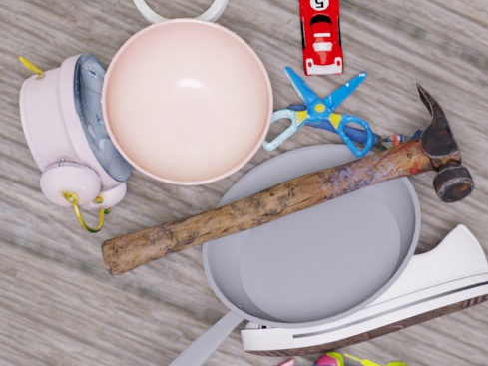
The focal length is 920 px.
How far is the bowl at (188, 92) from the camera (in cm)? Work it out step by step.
Edges: (102, 102), (273, 102)
Actual size ≈ 15.6 cm
Size in the image = 273 - 102 = 171 px
Depth = focal length × actual size / size in the image = 920 × 15.6 / 171 = 83.9 cm
